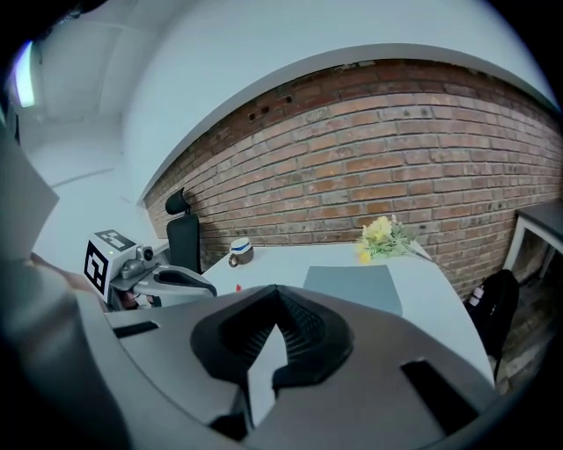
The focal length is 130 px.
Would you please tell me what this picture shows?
A wide-angle view from a gripper shows a white table with yellow flowers, a mug and a grey mat, with a second gripper device at the left and a wall behind.
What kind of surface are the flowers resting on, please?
A white tabletop
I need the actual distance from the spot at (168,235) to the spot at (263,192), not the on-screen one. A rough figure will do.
980 mm
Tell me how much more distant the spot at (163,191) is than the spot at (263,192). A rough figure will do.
493 mm
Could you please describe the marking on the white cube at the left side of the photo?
The white cube has black, blocky square markers printed on its faces.
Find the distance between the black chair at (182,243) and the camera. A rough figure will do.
859 mm
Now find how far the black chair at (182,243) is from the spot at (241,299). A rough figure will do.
1051 mm
